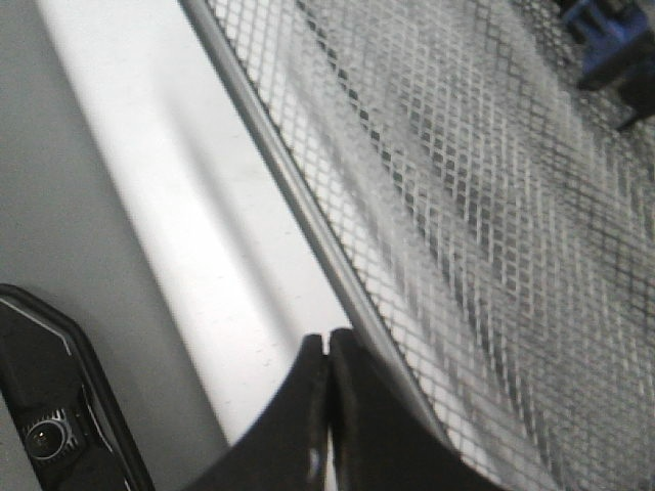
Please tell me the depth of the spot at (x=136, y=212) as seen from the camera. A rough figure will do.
About 21 centimeters from the camera.
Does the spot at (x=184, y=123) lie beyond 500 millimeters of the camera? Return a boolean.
false
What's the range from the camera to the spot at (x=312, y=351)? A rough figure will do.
The spot at (x=312, y=351) sits about 10 centimeters away.
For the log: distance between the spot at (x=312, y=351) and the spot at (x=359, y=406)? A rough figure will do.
approx 2 centimeters
